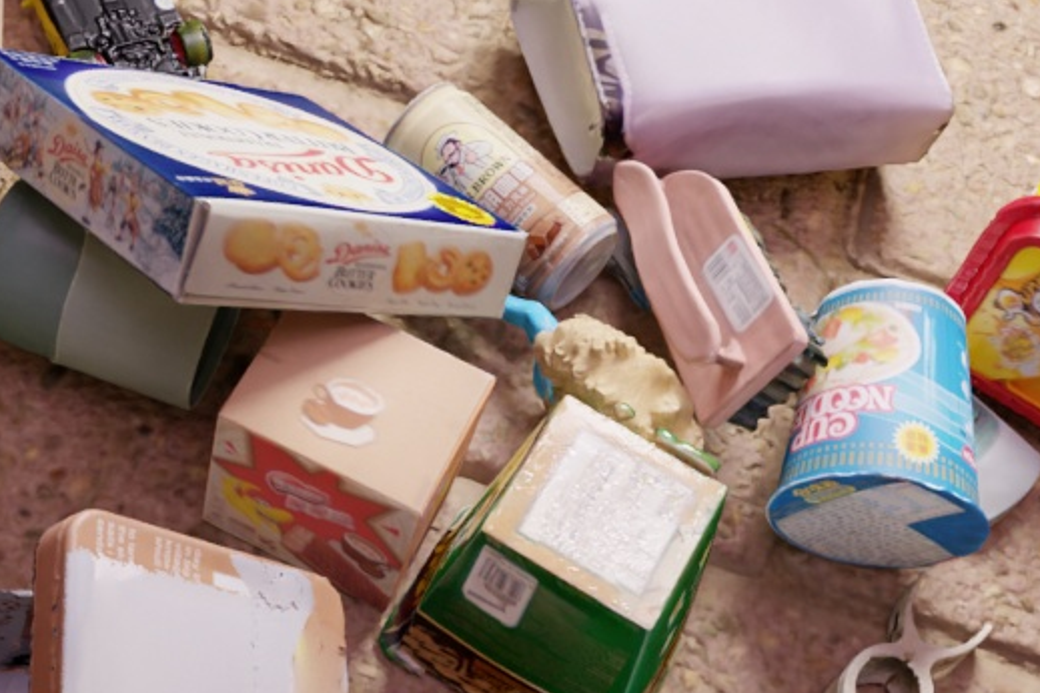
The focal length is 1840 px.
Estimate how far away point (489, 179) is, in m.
0.875
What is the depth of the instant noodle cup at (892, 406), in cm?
84.5
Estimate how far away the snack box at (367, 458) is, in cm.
78.4
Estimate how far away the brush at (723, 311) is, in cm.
86.0
